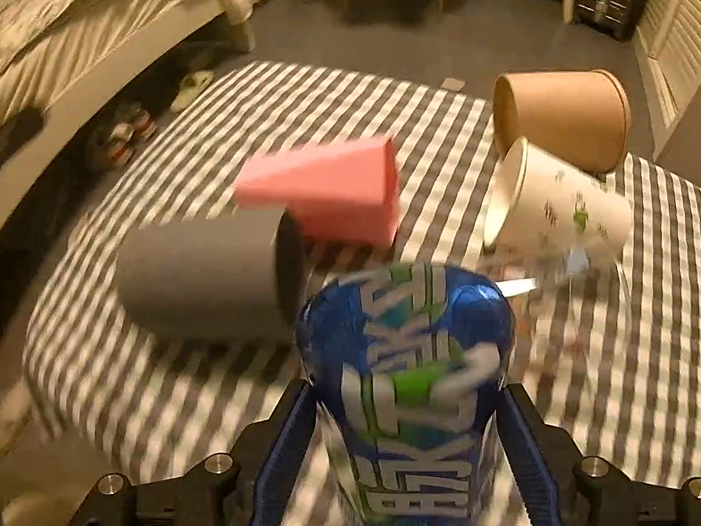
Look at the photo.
Query: On the image's horizontal axis, does the blue label fall left or right of the white paper cup at [559, 213]?
Result: Left.
Query: If the white paper cup at [559, 213] stays put, which way does the pink block at [332, 188] go to reach it, right or left?
Result: Right.
Query: With the camera as the reference point, is the pink block at [332, 188] farther or closer than the blue label?
Result: Farther.
Query: Is a finger opening of 0.04 meters too small for the pink block at [332, 188]? Yes or no?
Result: Yes.
Query: So to get the blue label to the grey cup at [206, 276], are we moving it closer to the camera or farther from the camera?
Result: Farther.
Query: With respect to the brown paper cup at [565, 116], what is the relative position of the blue label at [411, 389] along the camera's left/right, up/down and forward/back axes?
Result: 0.111 meters to the left, then 0.146 meters down, then 0.144 meters back.
Query: in this photo, which way does the blue label have to slide to end up at the grey cup at [206, 276]: right or left?
Result: Left.
Query: From the camera's point of view, does the white paper cup at [559, 213] need to move closer or farther to get to the blue label?
Result: Closer.
